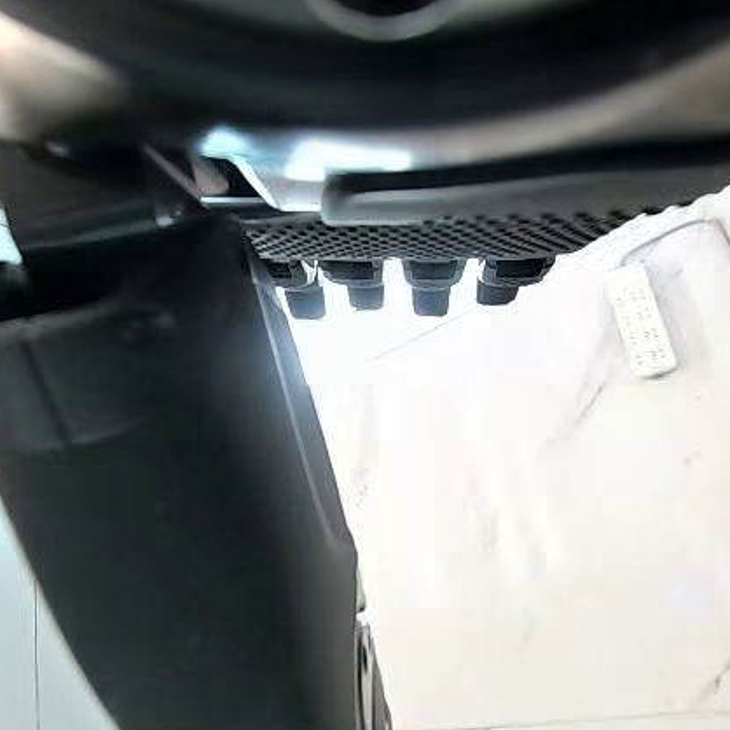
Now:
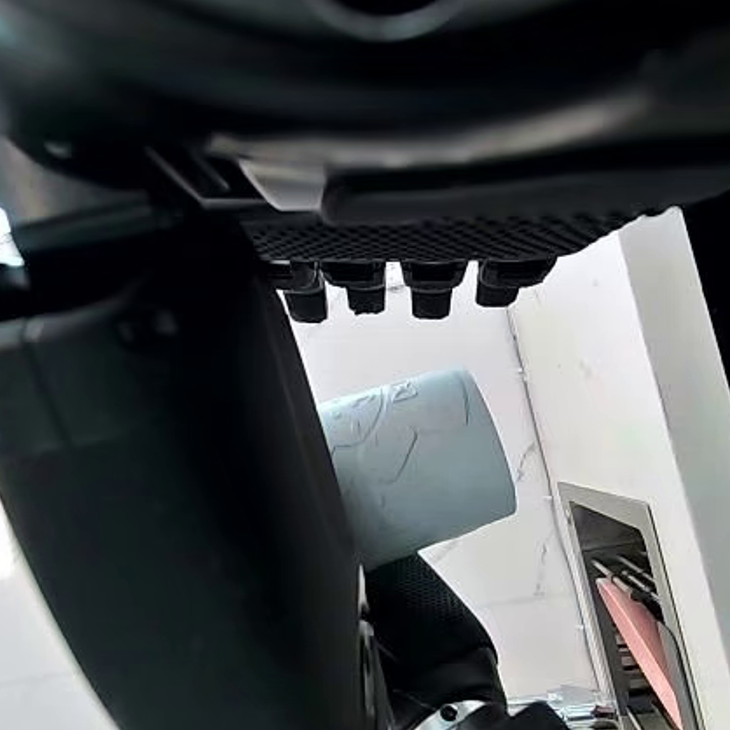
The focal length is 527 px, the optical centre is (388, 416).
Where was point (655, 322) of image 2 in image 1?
out of view
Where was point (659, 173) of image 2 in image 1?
on the gripper
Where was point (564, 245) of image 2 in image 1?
on the gripper
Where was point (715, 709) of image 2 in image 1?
out of view
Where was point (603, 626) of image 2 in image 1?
out of view
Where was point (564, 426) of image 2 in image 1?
out of view
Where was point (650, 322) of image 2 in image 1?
out of view
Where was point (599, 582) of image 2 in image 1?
out of view
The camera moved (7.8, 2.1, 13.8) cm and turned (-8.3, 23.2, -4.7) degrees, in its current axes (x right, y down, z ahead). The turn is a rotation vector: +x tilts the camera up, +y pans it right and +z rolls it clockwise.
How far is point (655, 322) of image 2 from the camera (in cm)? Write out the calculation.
Same point in image 1: out of view, so can't triangulate
Depth by eye ≈ 33.1 cm
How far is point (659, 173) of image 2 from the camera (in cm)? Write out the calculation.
Same point in image 1: it moves with the camera, so can't triangulate
Depth by eye ≈ 5.3 cm
